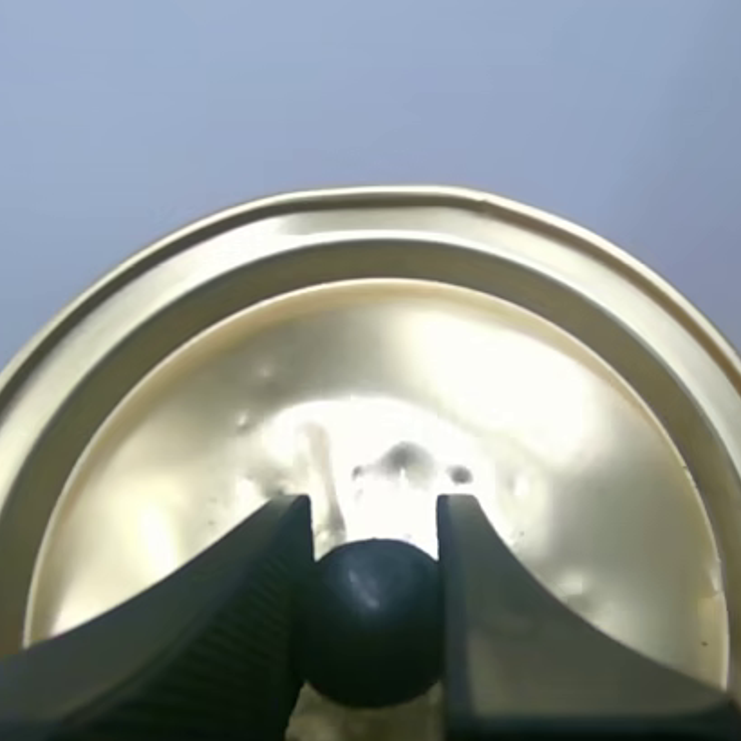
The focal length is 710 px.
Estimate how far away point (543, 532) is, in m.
0.15
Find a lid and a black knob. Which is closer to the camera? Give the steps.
Lid: at (375, 351), depth ≈ 15.5 cm
Black knob: at (371, 595), depth ≈ 11.4 cm
Compare the depths: 11.4 < 15.5
Closer to the camera: black knob
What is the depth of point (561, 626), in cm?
7.4
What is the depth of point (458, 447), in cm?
15.1
